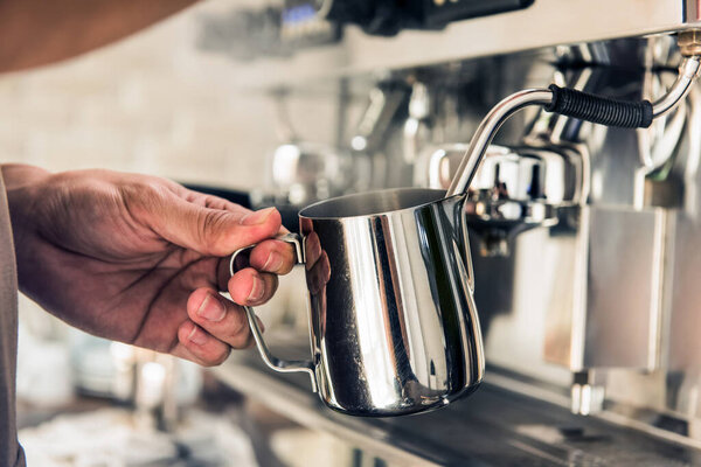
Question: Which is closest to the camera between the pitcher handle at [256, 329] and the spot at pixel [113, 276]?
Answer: The pitcher handle at [256, 329], by the look of it.

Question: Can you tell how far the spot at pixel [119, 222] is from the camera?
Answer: 68.2 centimeters.

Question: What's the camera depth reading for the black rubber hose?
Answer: The depth is 54.4 centimeters.

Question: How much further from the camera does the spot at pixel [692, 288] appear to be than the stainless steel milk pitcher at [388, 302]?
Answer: About 17.5 centimeters further away.

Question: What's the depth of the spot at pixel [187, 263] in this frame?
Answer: 71.7 centimeters or so.

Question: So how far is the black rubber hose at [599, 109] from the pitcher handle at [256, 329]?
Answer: Around 20.9 centimeters.

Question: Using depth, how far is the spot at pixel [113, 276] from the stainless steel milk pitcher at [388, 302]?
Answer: About 26.2 centimeters.

